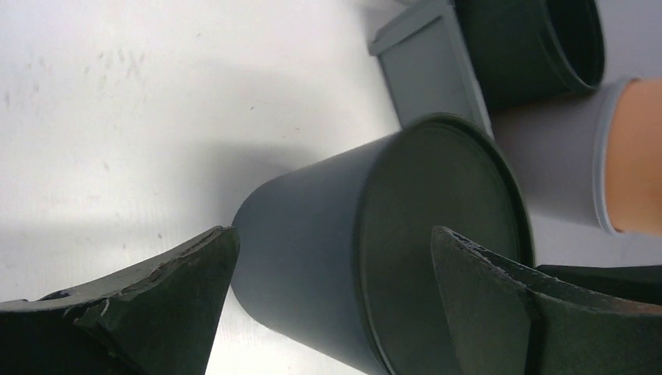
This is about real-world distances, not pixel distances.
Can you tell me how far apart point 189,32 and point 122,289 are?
17.74 inches

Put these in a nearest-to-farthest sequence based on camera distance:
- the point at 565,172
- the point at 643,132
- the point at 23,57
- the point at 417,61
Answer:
the point at 23,57 → the point at 643,132 → the point at 565,172 → the point at 417,61

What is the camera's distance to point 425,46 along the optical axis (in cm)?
50.0

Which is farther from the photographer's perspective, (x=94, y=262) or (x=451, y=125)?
(x=94, y=262)

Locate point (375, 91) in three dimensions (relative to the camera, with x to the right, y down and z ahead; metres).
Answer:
(0.080, -0.213, 0.613)

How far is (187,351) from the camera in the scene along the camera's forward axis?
0.340 ft

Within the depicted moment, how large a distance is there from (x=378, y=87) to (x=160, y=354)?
23.77 inches

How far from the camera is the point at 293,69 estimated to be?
51.3 cm

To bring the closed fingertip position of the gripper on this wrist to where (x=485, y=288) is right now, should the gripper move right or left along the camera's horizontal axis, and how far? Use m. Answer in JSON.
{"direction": "right", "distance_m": 0.045}

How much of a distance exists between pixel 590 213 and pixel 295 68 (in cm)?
46.9

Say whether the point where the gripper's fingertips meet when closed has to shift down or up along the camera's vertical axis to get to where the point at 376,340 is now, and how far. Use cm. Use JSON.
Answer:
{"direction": "down", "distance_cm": 6.8}

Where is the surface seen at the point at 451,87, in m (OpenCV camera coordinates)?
(0.178, -0.178, 0.494)

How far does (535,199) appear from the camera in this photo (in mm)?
512

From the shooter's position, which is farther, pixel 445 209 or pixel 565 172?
pixel 565 172

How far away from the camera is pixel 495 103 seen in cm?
50.6

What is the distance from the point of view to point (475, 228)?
1.000ft

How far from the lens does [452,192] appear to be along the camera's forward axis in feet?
0.944

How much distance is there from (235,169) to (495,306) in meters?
0.402

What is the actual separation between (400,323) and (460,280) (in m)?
0.135

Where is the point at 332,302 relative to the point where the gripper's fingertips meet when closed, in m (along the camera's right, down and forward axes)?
(0.002, 0.050, 0.094)

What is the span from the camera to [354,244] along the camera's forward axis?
0.221m

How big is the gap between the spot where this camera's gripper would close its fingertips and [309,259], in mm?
119

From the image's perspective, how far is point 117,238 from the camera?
14.31 inches

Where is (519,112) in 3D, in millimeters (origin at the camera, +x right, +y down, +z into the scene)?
(292, -149, 517)

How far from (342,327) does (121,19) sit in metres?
0.424

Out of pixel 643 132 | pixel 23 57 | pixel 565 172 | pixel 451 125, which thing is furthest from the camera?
pixel 565 172

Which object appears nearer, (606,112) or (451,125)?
(451,125)
